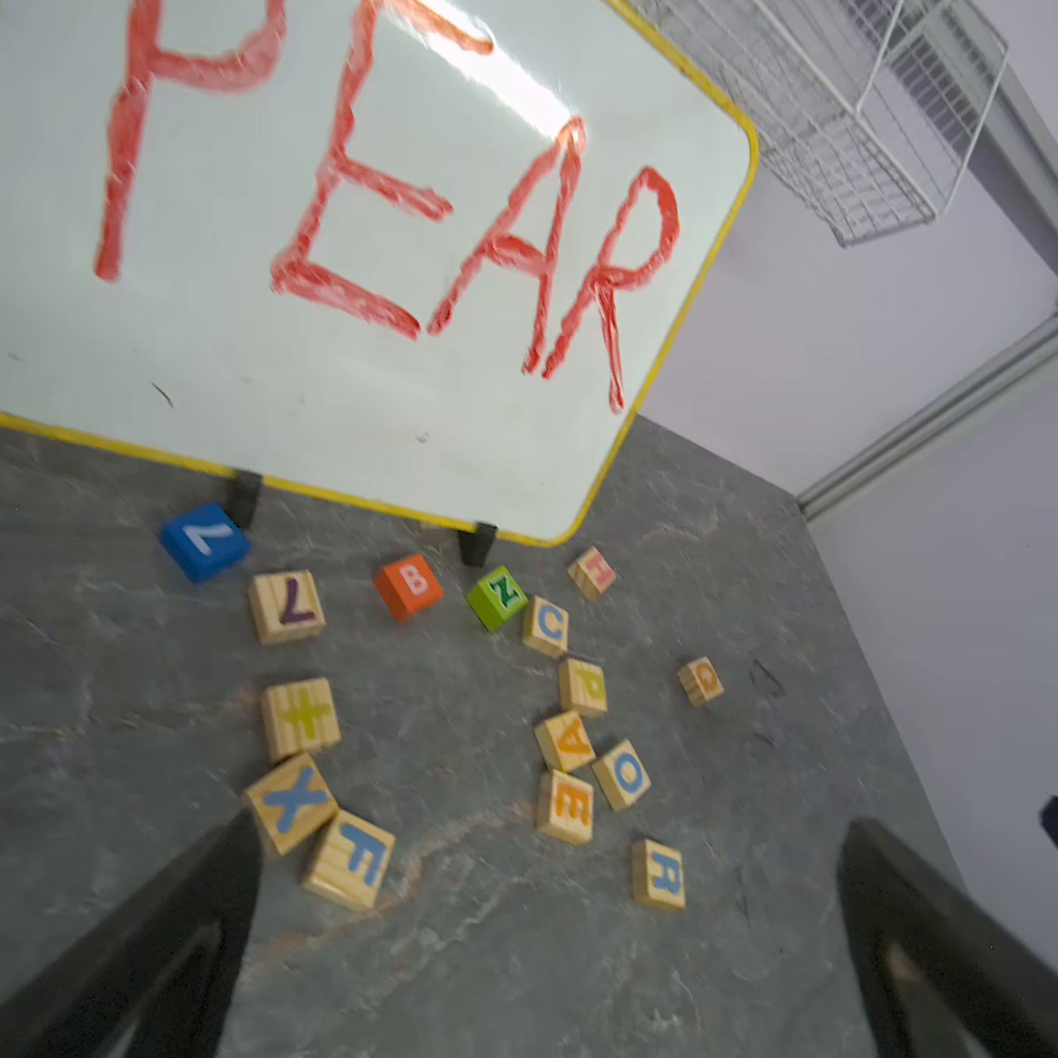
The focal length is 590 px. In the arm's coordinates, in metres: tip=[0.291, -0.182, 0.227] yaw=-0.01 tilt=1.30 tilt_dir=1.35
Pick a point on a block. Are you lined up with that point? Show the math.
Block: at (355, 850)
Where the gripper would land if lowered straight down: (190, 1007)
Error right in the picture ≈ 0.047 m
Error up in the picture ≈ 0.054 m
Picture right, in the arm's axes = (cos(yaw), sin(yaw)) = (cos(-0.01), sin(-0.01)) = (1.000, -0.010)
Picture up, in the arm's axes = (-sin(yaw), cos(yaw)) = (0.010, 1.000)
Move = error right × picture right + error up × picture up = 0.047 × (1.000, -0.010) + 0.054 × (0.010, 1.000) = (0.048, 0.054) m
New position = tip + move = (0.291, -0.182) + (0.048, 0.054) = (0.339, -0.128) m
Length of the move = √(0.048² + 0.054²) = 0.072 m
Lined up (within 0.02 m)? 0.072 ≥ 0.02, so no
